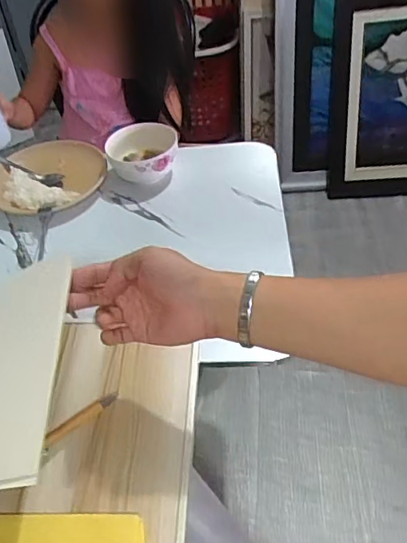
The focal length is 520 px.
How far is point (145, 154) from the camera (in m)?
0.883
